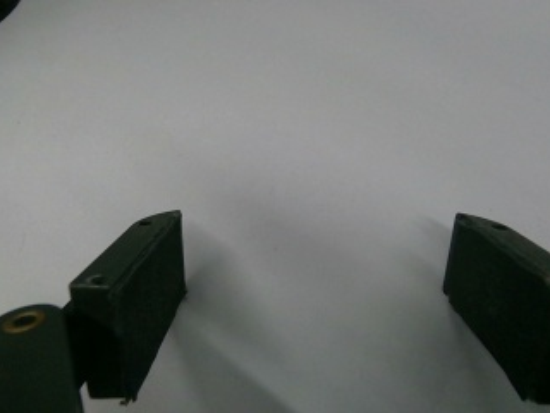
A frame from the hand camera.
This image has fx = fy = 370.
| the surface at (181, 140) camera distance | 130 mm |
| the surface at (325, 345) depth (from camera) | 97 mm |
| the surface at (171, 281) vs the surface at (74, 117) closest | the surface at (171, 281) |
| the surface at (325, 345) to the surface at (74, 117) straight line | 116 mm |
| the surface at (181, 303) distance from viewpoint | 103 mm |
